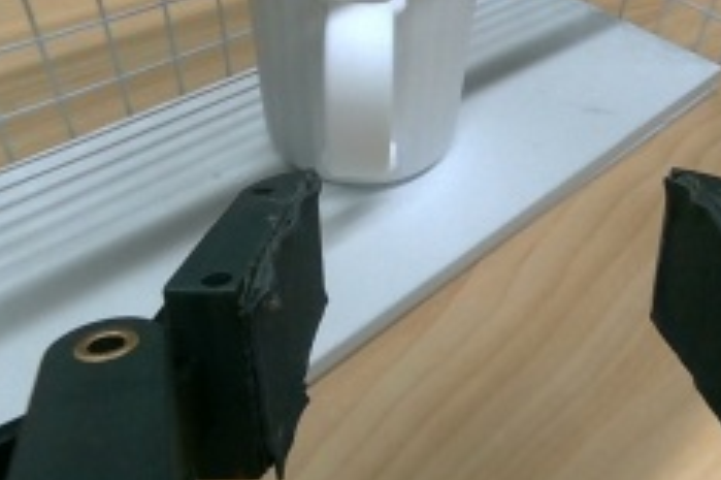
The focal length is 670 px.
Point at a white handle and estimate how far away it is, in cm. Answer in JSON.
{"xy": [366, 4], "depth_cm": 19.9}
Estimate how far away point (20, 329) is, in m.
0.210
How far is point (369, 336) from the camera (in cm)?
23.1
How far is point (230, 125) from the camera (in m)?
0.290
